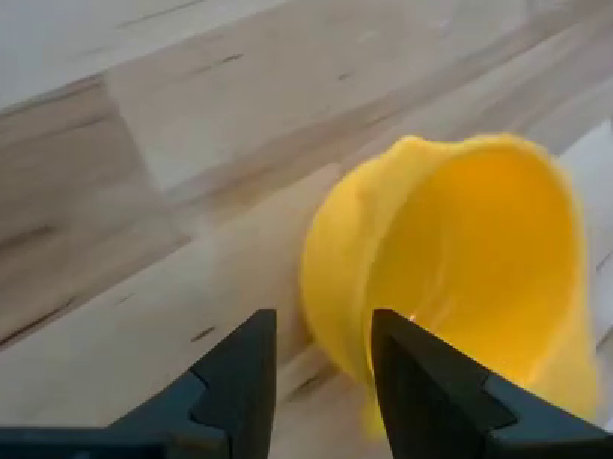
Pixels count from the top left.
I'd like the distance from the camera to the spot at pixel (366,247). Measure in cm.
11.5 cm
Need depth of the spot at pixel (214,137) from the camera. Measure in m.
0.123 m
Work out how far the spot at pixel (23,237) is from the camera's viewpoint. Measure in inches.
4.0 in
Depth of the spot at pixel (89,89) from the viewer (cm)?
10.7 cm
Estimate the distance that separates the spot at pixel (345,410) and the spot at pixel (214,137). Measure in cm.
9.0 cm
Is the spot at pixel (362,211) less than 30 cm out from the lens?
yes
